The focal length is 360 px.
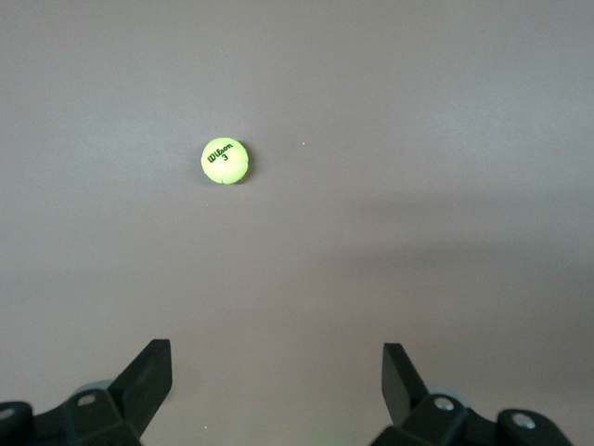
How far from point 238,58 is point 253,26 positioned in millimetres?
51

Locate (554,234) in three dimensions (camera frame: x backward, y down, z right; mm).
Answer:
(-599, 13, 428)

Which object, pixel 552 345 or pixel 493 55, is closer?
pixel 493 55

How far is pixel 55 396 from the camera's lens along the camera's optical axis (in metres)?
0.63

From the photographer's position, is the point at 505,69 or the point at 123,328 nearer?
the point at 505,69

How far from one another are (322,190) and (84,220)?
39.1 cm

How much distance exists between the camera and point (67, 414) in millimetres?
100

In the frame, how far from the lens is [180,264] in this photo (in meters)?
0.60

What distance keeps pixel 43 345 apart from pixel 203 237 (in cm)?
34.3

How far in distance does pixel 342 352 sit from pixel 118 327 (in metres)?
0.39

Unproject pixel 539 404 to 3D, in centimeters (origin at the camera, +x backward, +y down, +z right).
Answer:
(-64.7, 32.2, 43.5)

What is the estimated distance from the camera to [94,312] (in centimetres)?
60.8

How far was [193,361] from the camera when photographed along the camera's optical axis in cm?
62.5

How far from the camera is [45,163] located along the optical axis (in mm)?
568

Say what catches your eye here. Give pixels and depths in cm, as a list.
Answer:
- tennis ball [225,161]: 51.7 cm

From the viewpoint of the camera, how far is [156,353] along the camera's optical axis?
13.7 cm

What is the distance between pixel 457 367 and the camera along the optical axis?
633mm

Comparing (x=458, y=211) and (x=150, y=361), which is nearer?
(x=150, y=361)
